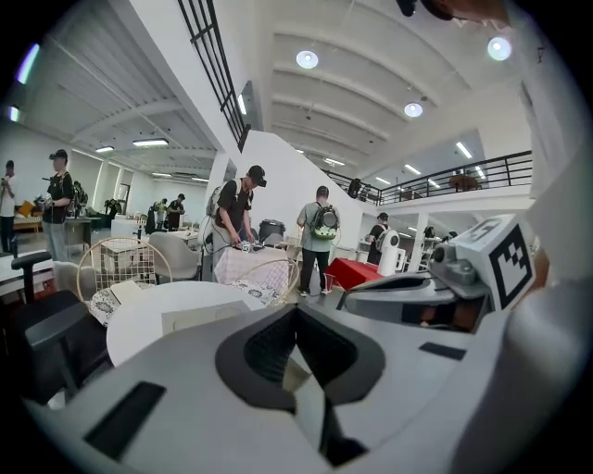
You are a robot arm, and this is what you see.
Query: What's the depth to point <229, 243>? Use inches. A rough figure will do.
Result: 59in.
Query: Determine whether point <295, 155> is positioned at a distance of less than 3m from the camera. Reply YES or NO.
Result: NO.
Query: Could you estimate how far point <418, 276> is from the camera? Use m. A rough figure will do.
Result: 0.12m.
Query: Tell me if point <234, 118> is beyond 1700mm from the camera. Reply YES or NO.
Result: YES.
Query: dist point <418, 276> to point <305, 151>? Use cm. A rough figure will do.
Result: 807cm.
